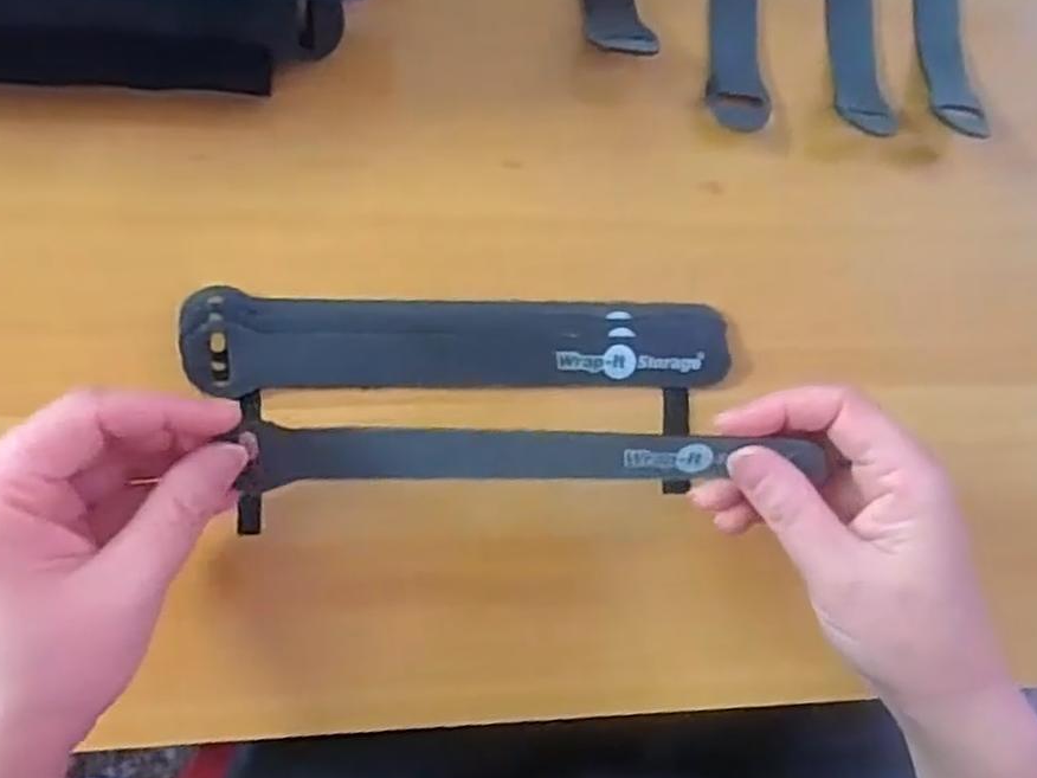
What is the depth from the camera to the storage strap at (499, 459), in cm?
29.3
